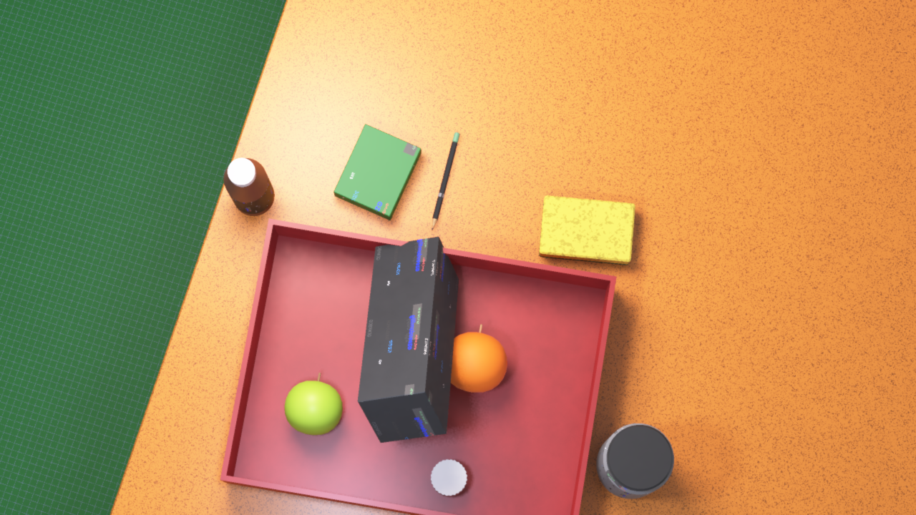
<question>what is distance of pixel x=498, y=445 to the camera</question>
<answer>2.37 m</answer>
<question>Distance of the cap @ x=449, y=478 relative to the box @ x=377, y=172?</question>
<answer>0.36 m</answer>
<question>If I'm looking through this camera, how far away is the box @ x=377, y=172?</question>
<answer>2.40 m</answer>
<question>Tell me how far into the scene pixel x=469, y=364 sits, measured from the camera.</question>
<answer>2.31 m</answer>
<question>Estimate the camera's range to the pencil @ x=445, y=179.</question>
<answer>2.42 m</answer>
